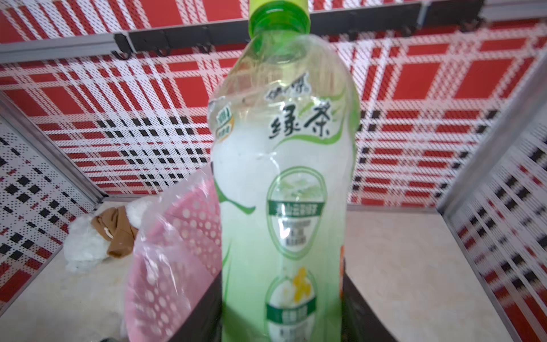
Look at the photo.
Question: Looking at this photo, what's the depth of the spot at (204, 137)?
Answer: It's about 20.9 inches away.

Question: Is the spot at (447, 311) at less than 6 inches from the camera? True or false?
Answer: False.

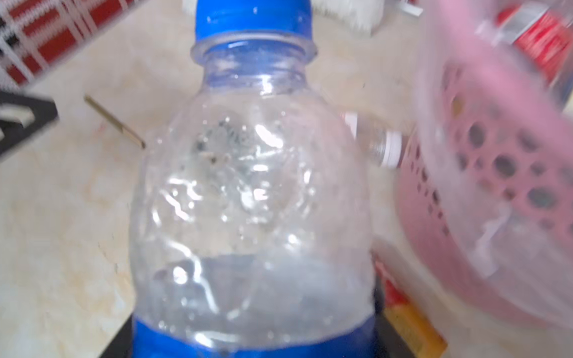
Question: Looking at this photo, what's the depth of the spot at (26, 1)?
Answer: It's about 18.9 inches away.

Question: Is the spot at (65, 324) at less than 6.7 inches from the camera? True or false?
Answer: False.

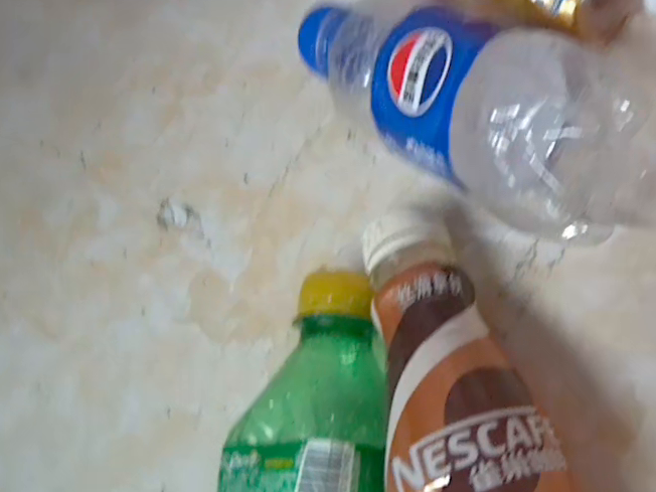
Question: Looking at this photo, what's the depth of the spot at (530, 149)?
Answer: It's about 7.8 inches away.

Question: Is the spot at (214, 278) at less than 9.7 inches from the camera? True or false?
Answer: False.

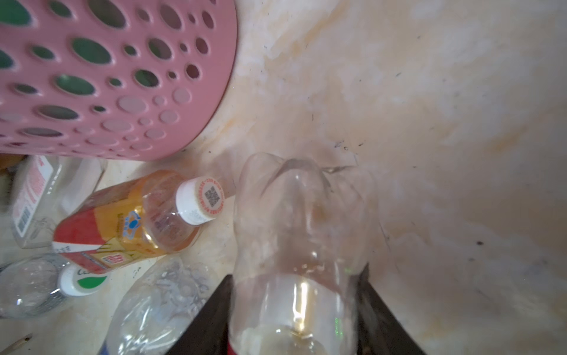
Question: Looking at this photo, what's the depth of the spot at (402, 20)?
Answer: It's about 5.2 inches away.

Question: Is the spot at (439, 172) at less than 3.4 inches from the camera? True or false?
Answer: False.

